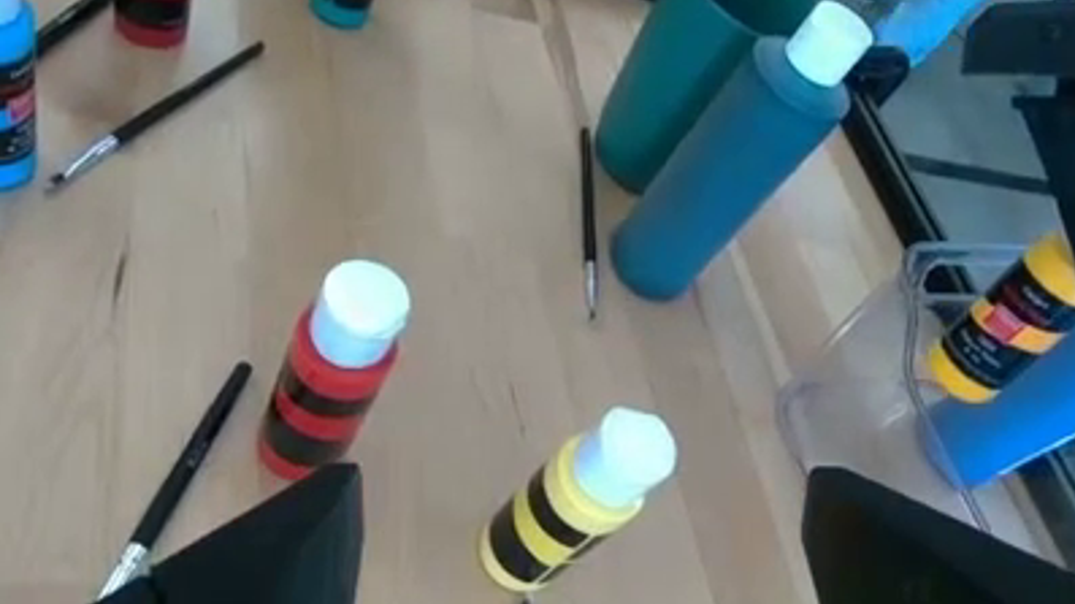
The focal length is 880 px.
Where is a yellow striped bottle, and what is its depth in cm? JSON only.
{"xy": [578, 505], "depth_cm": 28.8}
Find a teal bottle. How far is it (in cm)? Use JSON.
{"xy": [775, 112], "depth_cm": 36.5}
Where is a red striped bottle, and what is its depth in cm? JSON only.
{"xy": [342, 350], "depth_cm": 27.0}
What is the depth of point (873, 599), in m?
0.089
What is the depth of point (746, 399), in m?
0.449
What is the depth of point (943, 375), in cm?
38.4
